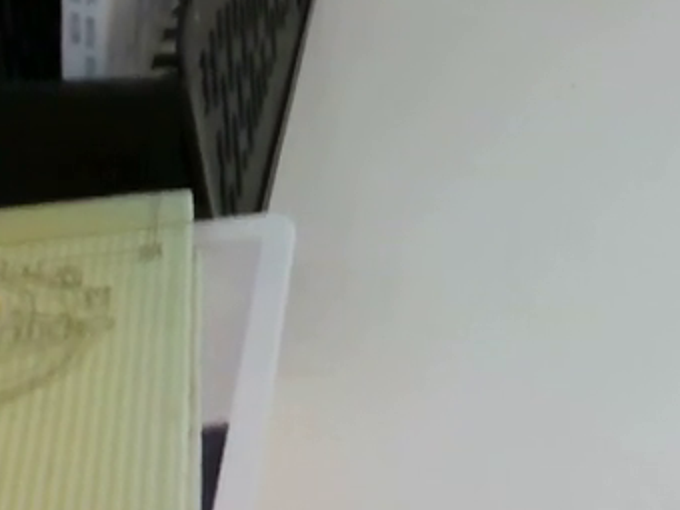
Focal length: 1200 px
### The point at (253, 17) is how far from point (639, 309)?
175mm

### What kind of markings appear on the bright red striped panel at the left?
The striped panel is pale yellow-green rather than bright red, and it bears faint dark markings.

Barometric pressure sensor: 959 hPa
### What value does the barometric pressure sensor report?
The barometric pressure sensor reports 959 hPa.

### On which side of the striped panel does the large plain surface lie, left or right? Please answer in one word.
Right

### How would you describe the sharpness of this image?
Blurry and soft

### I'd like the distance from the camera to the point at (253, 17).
445mm

